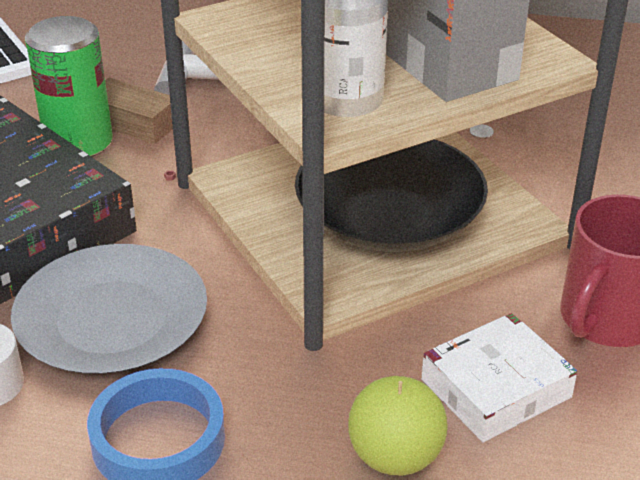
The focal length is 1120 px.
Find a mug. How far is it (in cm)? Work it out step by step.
Position in the image: (605, 272)
Endpoints: (600, 196), (600, 343)
Apparent size = 343 - 196 = 147 px
True size: about 11.4 cm
Distance from the camera = focal length * true size / apparent size = 1120 * 11.4 / 147 = 86.9 cm
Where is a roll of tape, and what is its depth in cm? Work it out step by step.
Position in the image: (148, 392)
Endpoints: (87, 424), (223, 424)
Apparent size = 223 - 87 = 136 px
True size: about 9.4 cm
Distance from the camera = focal length * true size / apparent size = 1120 * 9.4 / 136 = 77.4 cm
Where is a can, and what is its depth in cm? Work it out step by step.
Position in the image: (70, 81)
Endpoints: (35, 92), (104, 82)
Apparent size = sqrt((104 - 35)^2 + (92 - 82)^2) = 70 px
True size: about 6.2 cm
Distance from the camera = focal length * true size / apparent size = 1120 * 6.2 / 70 = 99.2 cm
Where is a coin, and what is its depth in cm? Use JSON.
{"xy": [481, 131], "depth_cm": 110.4}
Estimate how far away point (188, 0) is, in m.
1.334
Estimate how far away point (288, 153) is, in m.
1.050
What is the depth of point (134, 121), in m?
1.085
